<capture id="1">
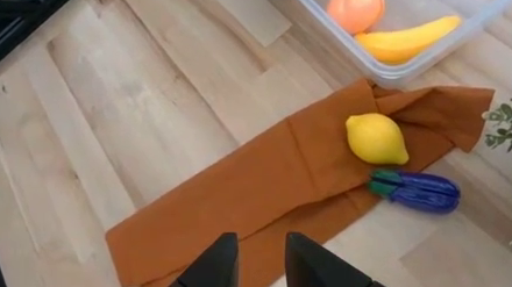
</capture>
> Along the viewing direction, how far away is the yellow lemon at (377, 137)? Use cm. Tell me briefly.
The yellow lemon at (377, 137) sits 33.5 centimeters from the camera.
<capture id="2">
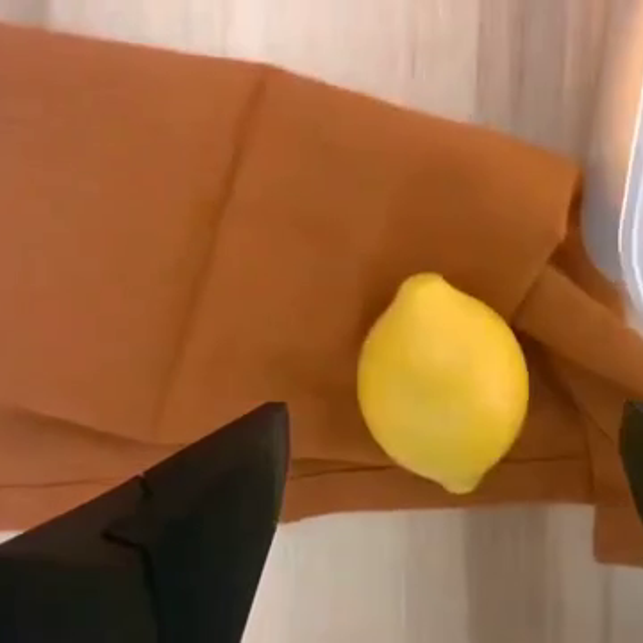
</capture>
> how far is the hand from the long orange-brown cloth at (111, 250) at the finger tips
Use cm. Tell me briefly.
From the fingertips, the distance to the long orange-brown cloth at (111, 250) comes to 10.3 centimeters.
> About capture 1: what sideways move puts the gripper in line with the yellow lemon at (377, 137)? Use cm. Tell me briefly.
Measured left/right from the fingertips, the yellow lemon at (377, 137) sits 12.0 centimeters to the right.
